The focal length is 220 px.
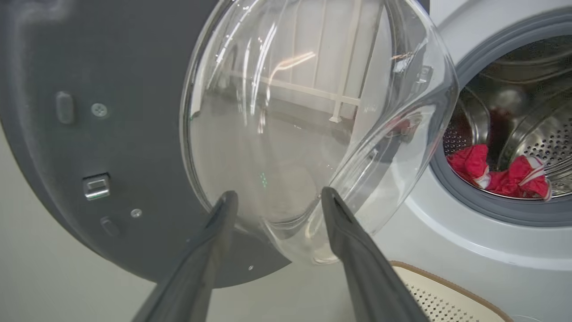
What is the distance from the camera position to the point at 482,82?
569mm

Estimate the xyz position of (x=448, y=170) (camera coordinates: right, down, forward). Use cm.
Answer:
(30.9, 2.7, 40.3)

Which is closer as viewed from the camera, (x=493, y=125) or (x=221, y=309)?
(x=221, y=309)

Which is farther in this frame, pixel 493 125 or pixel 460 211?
pixel 493 125

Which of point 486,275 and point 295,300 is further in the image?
point 295,300

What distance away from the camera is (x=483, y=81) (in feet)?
1.857

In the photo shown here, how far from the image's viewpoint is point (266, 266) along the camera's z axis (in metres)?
0.300

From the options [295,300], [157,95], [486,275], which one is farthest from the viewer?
[295,300]

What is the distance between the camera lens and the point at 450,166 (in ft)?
1.537

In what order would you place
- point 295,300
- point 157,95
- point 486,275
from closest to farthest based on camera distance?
point 157,95 → point 486,275 → point 295,300

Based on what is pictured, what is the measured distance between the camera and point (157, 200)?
0.184m

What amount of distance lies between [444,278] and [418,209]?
17.2 centimetres

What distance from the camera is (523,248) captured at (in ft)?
1.207

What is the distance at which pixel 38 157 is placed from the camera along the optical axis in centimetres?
13.3

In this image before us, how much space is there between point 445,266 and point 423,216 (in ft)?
0.397

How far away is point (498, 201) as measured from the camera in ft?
1.262

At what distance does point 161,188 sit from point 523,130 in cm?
84.5

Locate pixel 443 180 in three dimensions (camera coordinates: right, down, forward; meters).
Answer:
(0.307, 0.048, 0.413)

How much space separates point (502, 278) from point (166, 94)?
623 mm

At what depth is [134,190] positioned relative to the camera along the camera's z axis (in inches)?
6.75

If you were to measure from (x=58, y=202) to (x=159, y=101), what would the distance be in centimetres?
10.5

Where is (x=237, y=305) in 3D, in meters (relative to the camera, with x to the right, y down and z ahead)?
(-0.105, 0.340, 0.491)

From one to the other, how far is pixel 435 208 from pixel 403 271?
15.4 centimetres
